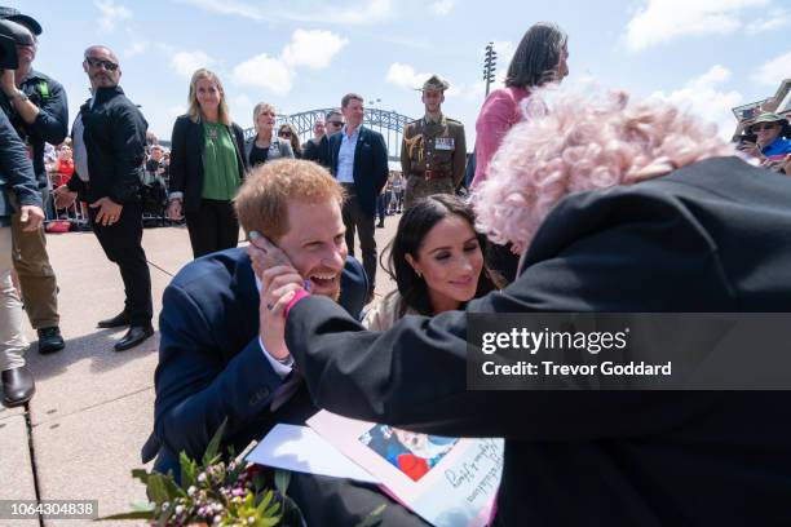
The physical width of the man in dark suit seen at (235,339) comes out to 0.46 m.
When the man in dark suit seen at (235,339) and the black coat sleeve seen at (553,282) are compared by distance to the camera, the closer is the black coat sleeve.
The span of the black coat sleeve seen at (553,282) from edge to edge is 0.21 m.
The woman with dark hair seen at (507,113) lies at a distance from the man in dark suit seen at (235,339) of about 1.46 m.
